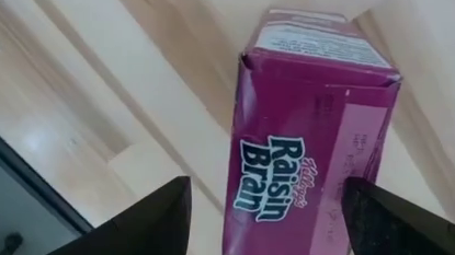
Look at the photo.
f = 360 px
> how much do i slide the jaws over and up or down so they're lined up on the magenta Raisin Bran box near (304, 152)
right: 9 mm and up: 14 mm
